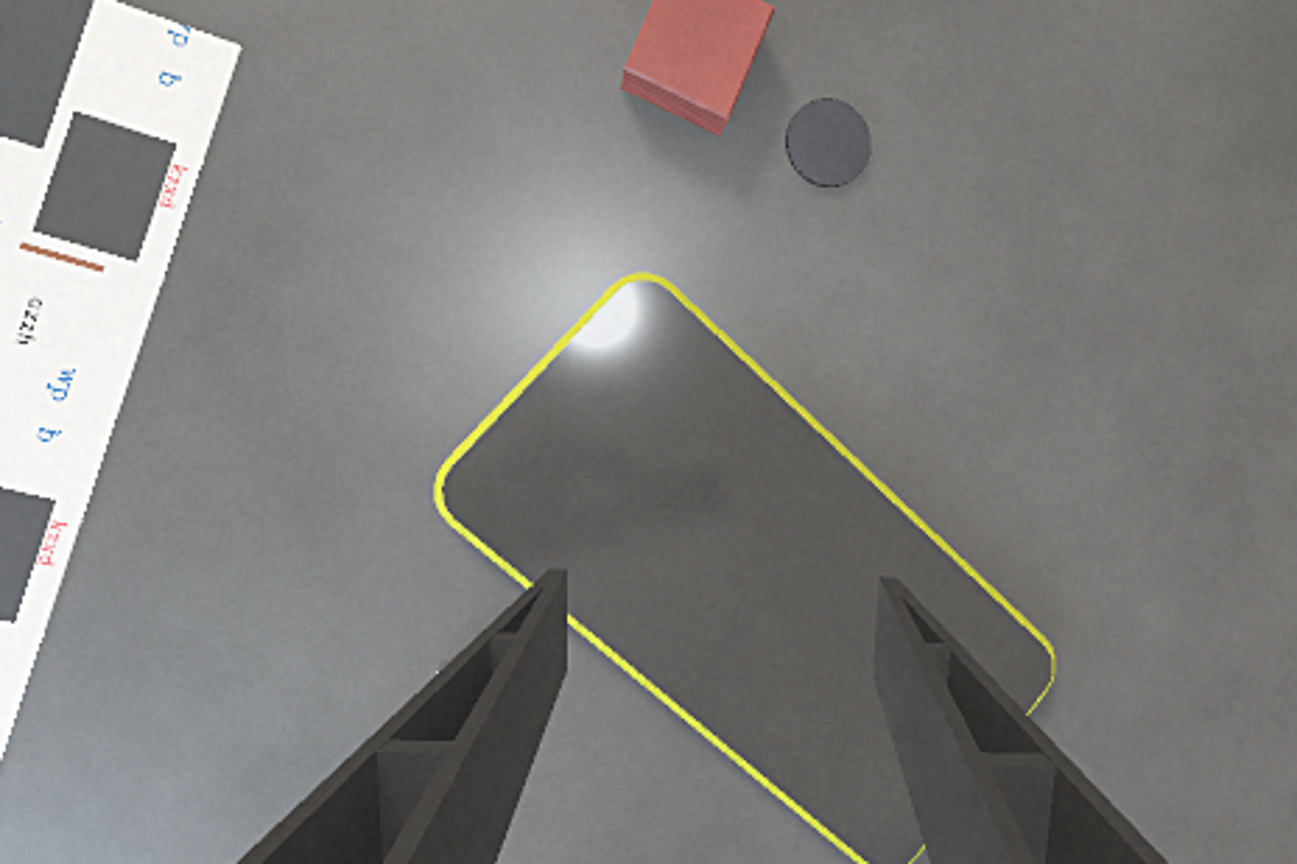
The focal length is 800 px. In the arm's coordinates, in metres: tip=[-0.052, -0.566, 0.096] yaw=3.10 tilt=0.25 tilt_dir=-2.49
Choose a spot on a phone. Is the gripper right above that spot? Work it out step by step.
Phone: pixel (725, 555)
Spot straight below the gripper: (672, 537)
Gap right in the picture ≈ 0.013 m
Gap up in the picture ≈ -0.004 m
Picture right, in the arm's axes = (cos(yaw), sin(yaw)) = (cos(3.10), sin(3.10)) = (-0.999, 0.042)
Picture up, in the arm's axes = (-sin(yaw), cos(yaw)) = (-0.042, -0.999)
Move = gap right × picture right + gap up × picture up = 0.013 × (-0.999, 0.042) + (-0.004) × (-0.042, -0.999) = (-0.013, 0.005) m
New position = tip + move = (-0.052, -0.566) + (-0.013, 0.005) = (-0.065, -0.561) m
Distance to move = √((-0.013)² + 0.005²) = 0.014 m
Lined up (within 0.02 m)? 0.014 < 0.02, so yes
